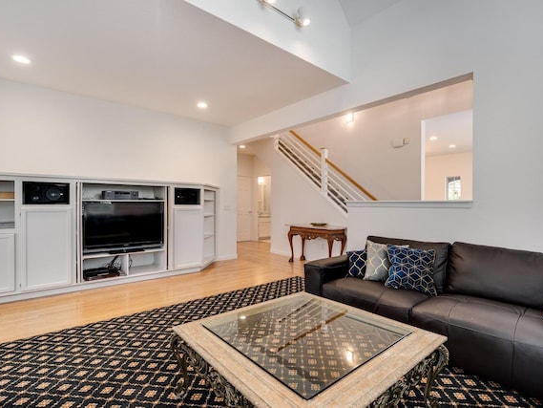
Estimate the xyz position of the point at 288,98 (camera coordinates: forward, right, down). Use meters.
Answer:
(4.35, 0.27, -1.59)

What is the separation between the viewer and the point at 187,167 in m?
5.45

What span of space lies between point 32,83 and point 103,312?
324cm

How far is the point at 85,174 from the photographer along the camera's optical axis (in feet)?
14.6

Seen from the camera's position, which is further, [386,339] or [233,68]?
[233,68]

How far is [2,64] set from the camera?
3.40 meters

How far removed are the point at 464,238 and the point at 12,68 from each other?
5.37m

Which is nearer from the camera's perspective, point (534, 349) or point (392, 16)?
point (534, 349)

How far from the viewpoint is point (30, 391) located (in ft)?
5.94

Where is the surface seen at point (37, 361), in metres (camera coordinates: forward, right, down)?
(2.15, -1.70, 1.15)

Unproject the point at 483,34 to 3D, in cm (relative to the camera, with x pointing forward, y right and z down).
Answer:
(262, 198, -158)

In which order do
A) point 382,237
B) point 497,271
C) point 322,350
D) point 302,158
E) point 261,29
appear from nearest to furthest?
point 322,350
point 497,271
point 261,29
point 382,237
point 302,158

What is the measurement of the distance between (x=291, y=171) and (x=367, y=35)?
309 centimetres

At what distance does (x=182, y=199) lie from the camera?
475cm

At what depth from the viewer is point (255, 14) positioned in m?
2.75

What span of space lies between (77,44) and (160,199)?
2297mm

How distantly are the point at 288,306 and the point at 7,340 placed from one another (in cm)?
241

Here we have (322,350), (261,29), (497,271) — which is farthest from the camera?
(261,29)

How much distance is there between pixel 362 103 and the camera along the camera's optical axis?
3575mm

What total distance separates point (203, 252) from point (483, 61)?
4639 mm

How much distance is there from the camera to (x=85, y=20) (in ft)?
8.33

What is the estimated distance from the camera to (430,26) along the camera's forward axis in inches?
117

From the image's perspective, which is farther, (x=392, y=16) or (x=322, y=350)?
(x=392, y=16)
